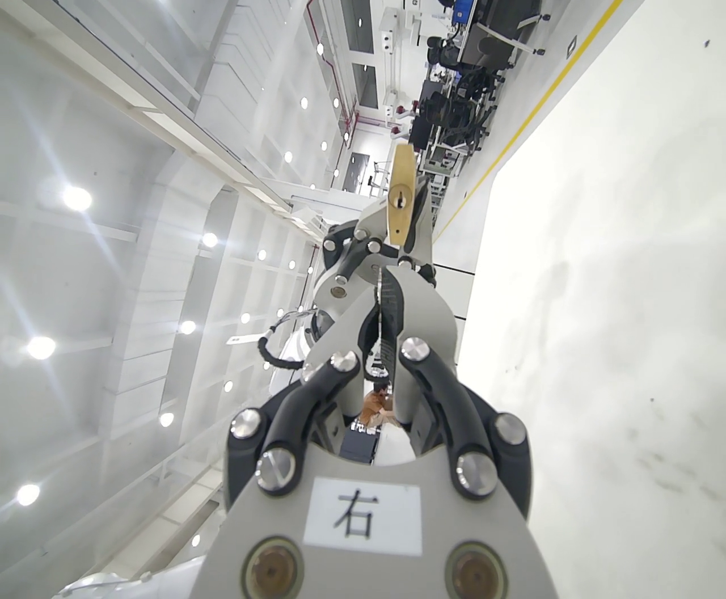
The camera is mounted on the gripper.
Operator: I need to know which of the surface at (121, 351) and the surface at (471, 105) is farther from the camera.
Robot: the surface at (471, 105)
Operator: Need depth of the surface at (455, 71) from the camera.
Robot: 395 centimetres
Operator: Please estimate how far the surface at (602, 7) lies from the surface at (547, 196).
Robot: 223 centimetres
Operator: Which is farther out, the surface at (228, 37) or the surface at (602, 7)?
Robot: the surface at (228, 37)
